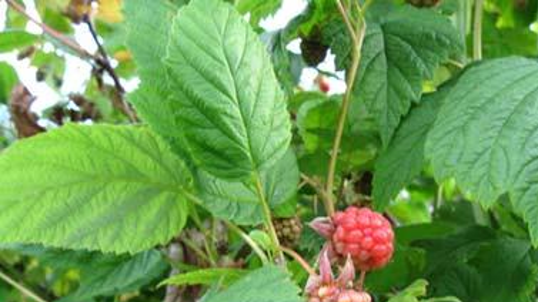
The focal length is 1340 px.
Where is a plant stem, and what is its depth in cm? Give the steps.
Location: (343, 106)
Edges: (328, 214), (363, 17)
Span in the image = √((363 - 328)² + (214 - 17)²) = 200 px
Actual span ≈ 6.5 cm
Depth = focal length · actual span / span in the image = 1340 · 6.5 / 200 = 43.5 cm
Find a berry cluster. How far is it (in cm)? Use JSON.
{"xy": [340, 294], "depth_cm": 35.1}
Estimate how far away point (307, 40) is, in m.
0.481
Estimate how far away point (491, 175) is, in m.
0.397
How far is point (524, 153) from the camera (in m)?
0.395
